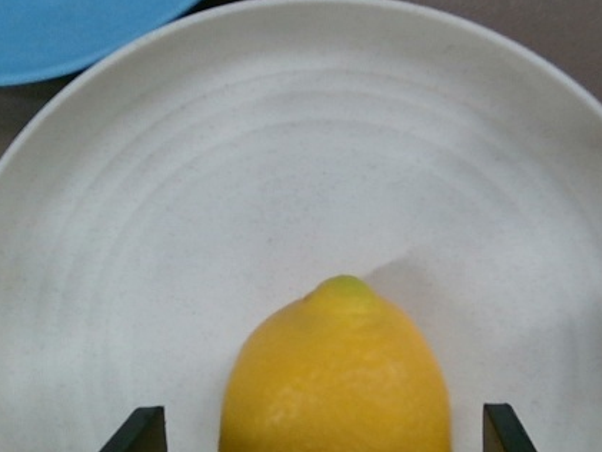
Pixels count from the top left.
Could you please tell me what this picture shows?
A yellow-orange lemon sits on a whitish plate between the dark tips of a gripper, with part of a blue object in the top left corner.

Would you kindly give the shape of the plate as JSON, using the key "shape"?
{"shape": "round"}

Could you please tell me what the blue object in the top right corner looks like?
The blue object is actually in the top left corner, and only its smooth, curved edge is visible.

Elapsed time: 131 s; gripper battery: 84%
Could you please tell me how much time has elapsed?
The elapsed time is 131 s.

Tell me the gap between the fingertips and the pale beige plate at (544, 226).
87 mm

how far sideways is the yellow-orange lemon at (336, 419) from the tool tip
5 mm to the right

